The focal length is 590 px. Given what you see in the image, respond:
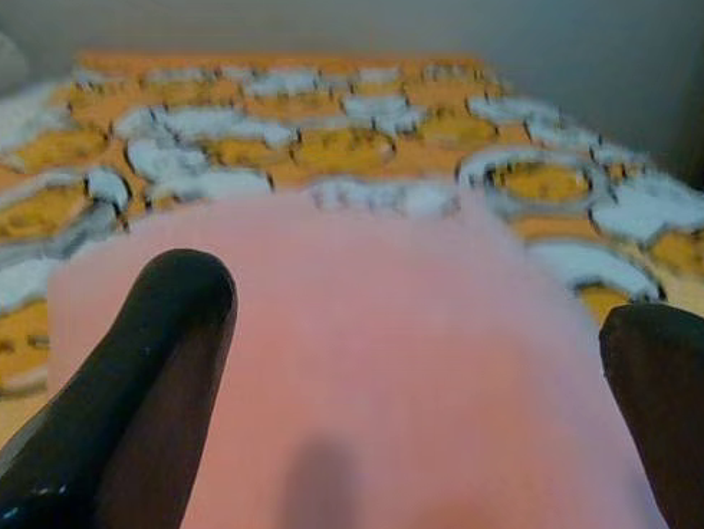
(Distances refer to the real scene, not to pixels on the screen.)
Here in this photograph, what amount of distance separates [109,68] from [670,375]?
1216mm

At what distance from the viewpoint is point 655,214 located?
602 millimetres

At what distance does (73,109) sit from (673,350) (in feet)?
3.210

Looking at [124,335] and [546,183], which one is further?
[546,183]

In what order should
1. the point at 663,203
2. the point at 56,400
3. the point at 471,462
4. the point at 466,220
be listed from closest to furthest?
the point at 56,400, the point at 471,462, the point at 466,220, the point at 663,203

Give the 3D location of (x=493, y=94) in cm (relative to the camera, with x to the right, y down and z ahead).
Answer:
(25.1, -30.1, 102.6)

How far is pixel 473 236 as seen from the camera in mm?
259

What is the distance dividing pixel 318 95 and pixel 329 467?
904 millimetres

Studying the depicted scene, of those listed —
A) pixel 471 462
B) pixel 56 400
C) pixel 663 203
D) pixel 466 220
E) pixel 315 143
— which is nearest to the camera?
pixel 56 400

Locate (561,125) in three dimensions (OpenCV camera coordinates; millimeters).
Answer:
(318, -211, 876)

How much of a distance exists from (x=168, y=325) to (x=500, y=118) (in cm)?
88.7

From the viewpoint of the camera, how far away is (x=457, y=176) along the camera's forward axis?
0.696m

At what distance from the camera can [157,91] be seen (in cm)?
99.3

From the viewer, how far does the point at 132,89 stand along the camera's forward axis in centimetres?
99.8

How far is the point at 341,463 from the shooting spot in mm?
168

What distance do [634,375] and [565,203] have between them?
1.871 ft

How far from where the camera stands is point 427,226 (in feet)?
0.859

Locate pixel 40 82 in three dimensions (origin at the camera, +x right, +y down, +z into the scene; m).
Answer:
(-0.576, -0.337, 1.099)

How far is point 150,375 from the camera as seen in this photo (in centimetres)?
7.0

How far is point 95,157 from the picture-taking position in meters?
0.730

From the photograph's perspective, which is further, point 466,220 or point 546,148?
point 546,148

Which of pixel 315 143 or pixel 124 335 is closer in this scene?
pixel 124 335

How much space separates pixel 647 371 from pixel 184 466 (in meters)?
0.071
